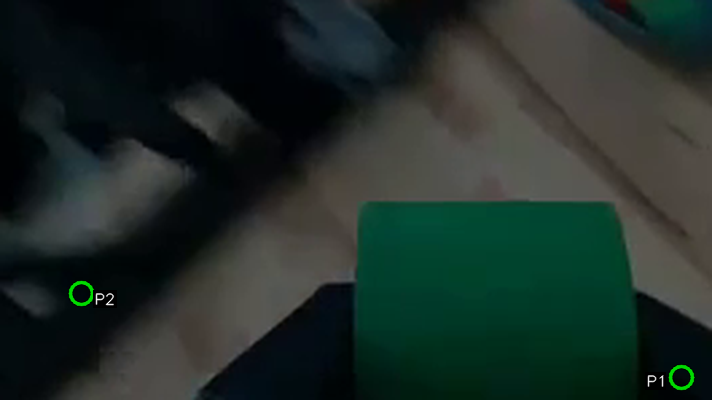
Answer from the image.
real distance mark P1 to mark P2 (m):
0.636
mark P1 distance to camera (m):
0.080
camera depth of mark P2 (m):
0.670
